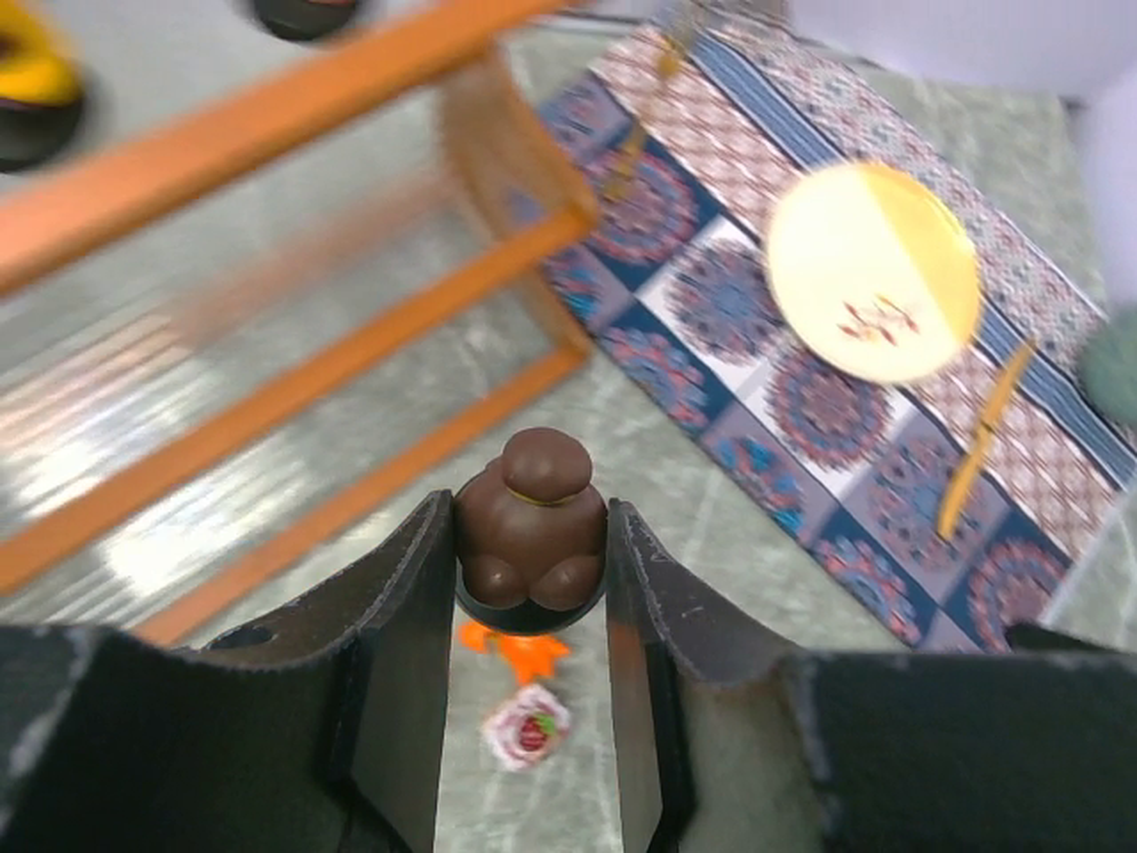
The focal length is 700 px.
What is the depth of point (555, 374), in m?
0.513
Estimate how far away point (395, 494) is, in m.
0.495
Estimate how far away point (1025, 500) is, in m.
0.593
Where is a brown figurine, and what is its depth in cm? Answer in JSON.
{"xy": [530, 514], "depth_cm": 14.1}
